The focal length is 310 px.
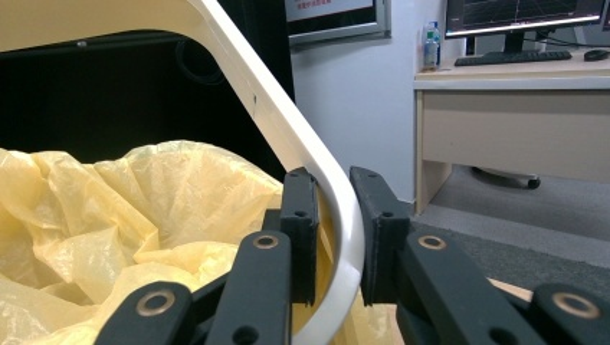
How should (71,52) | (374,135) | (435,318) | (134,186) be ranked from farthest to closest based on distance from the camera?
(374,135), (71,52), (134,186), (435,318)

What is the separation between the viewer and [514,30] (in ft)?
4.723

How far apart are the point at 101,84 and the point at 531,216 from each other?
6.482 feet

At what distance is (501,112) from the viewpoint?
1.255m

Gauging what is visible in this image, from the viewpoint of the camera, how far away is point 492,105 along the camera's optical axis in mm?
1263

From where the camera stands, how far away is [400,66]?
4.638 feet

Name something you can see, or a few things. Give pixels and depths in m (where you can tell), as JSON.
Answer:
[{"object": "ring", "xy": [274, 108]}, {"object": "bag", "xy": [144, 209], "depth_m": 0.205}]

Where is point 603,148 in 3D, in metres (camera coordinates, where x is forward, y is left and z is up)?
(1.103, -1.063, 0.084)

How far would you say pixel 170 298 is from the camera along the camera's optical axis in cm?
5.7

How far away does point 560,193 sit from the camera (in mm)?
1655

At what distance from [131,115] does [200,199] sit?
4.102ft

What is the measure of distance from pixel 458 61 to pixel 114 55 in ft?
4.900

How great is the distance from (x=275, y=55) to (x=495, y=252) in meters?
1.327

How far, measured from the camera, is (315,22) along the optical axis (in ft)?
5.089

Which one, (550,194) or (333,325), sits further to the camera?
(550,194)

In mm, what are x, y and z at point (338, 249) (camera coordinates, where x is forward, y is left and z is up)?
(85, -9, -21)

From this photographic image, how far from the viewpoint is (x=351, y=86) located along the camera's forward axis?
160.5 centimetres

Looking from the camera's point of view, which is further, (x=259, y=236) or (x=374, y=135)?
(x=374, y=135)
